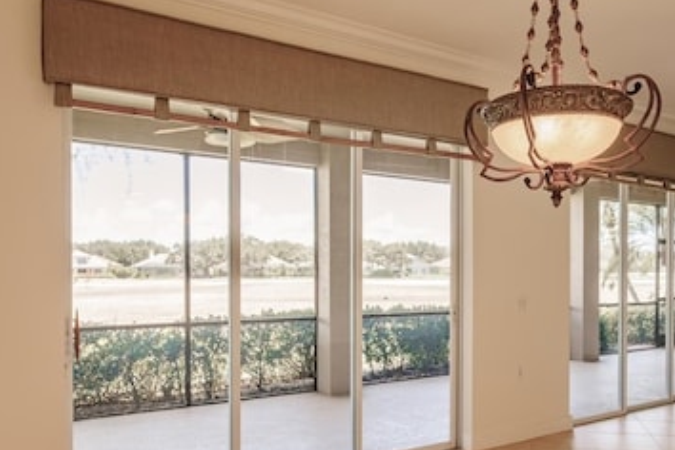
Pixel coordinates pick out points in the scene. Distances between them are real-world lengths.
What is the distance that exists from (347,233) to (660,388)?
3834mm

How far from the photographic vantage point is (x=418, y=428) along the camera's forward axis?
415 cm

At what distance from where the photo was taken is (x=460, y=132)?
407 centimetres

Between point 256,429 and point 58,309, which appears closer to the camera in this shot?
point 58,309

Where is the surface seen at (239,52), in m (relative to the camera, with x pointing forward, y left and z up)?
(3.35, 0.49, 0.90)

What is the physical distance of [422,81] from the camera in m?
3.94

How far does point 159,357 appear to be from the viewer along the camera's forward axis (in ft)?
11.4

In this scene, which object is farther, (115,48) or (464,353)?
(464,353)

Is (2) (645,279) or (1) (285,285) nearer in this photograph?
(1) (285,285)

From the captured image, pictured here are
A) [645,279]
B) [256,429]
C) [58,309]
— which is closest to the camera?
[58,309]

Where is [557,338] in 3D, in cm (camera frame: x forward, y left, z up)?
(453, -174, -89)

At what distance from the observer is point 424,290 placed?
13.6ft

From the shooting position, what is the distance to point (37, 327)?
296 centimetres

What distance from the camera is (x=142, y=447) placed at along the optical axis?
3.49 metres

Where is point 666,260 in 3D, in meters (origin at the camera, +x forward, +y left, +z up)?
(5.62, -3.27, -0.34)

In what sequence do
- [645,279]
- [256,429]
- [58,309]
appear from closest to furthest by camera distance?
[58,309]
[256,429]
[645,279]

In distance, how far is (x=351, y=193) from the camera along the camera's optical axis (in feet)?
12.9

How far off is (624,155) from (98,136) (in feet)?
8.43

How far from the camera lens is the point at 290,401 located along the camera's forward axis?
380cm

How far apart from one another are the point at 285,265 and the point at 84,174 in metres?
1.16

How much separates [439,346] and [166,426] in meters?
1.84

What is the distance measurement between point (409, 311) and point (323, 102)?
1518 millimetres

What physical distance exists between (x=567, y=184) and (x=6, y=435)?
104 inches
